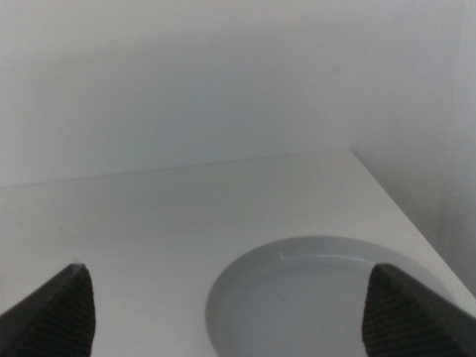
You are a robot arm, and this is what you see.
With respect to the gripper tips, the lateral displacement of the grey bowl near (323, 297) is 9.5 centimeters right.
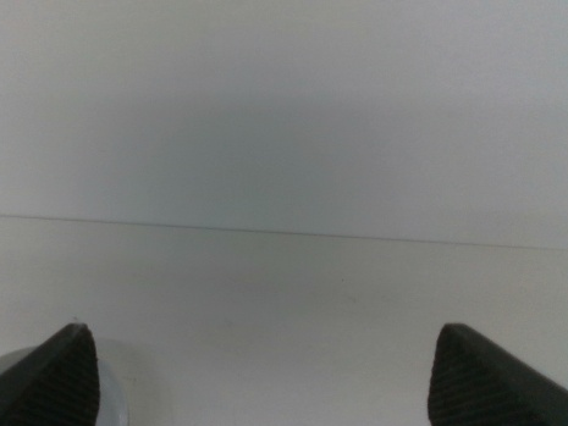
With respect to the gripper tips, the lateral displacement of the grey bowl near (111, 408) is 11.7 centimeters left.
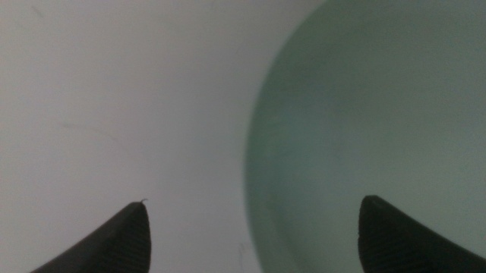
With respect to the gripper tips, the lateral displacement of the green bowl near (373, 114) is 5.7 centimeters right.
